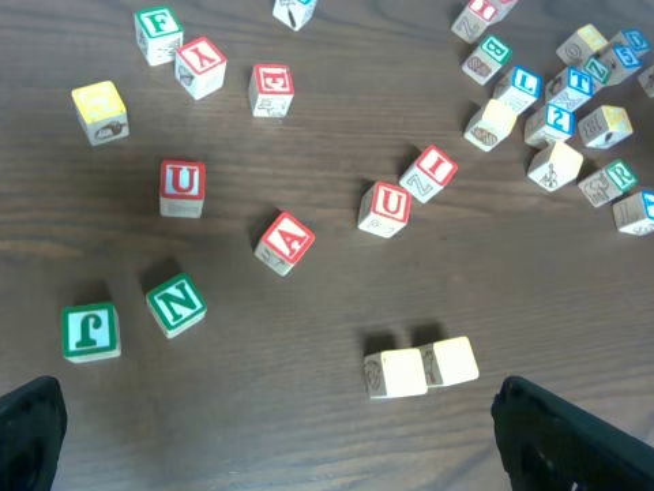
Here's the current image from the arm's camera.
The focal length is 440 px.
depth reading for the green block at (177, 304): 281 millimetres
object width the green block at (177, 304): 31 millimetres
breadth of the cube at (89, 322): 33 millimetres
the cube at (89, 322) depth estimate: 265 millimetres
